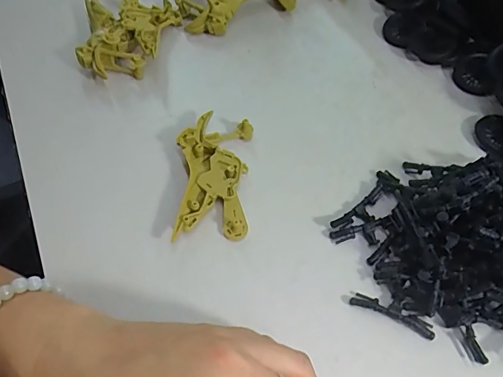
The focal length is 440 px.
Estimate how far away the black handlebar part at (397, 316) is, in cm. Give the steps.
Edges: (350, 297), (435, 335)
Actual size ~ 5.5 cm
Apparent size = sqrt((435 - 350)**2 + (335 - 297)**2) = 93 px
Distance = focal length * actual size / apparent size = 440 * 5.5 / 93 = 26.0 cm
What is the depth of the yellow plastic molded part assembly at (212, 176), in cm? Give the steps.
Edges: (244, 118), (238, 239)
Actual size ~ 8.5 cm
Apparent size = sqrt((244 - 238)**2 + (239 - 118)**2) = 121 px
Distance = focal length * actual size / apparent size = 440 * 8.5 / 121 = 30.9 cm
